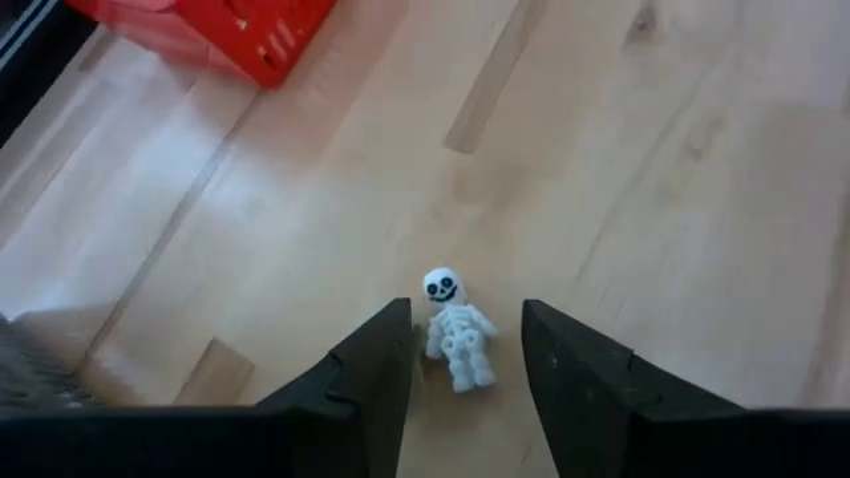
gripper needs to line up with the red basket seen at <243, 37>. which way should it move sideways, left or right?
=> left
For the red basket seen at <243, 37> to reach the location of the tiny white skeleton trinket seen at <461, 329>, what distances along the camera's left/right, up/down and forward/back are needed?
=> right by 7.8 cm, down by 10.0 cm, back by 4.0 cm
